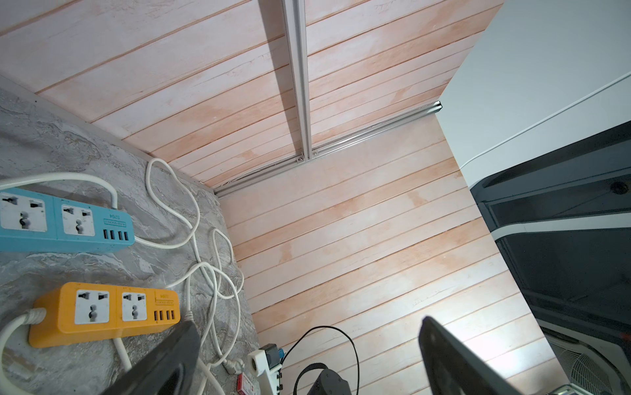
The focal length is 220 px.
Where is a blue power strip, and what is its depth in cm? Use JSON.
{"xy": [95, 228], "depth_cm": 27.5}
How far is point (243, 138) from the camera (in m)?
0.636
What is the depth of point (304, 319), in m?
0.801
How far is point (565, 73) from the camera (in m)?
1.233
